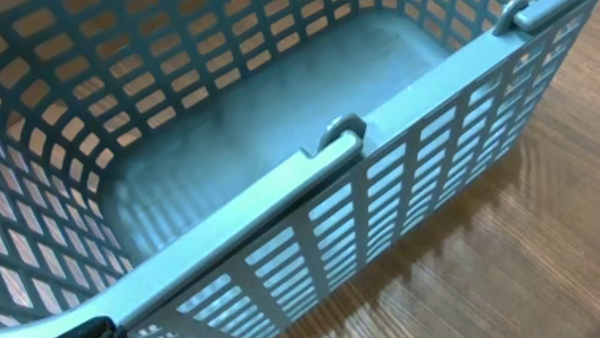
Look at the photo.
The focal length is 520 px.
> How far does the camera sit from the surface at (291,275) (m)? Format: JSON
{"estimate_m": 0.300}
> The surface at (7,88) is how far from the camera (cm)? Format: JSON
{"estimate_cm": 40.0}
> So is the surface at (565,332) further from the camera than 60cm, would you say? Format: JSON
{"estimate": false}
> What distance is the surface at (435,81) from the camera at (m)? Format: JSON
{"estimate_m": 0.208}
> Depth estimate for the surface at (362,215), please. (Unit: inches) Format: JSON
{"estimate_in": 11.9}
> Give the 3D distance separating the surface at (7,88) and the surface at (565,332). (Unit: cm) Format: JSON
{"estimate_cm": 46.5}
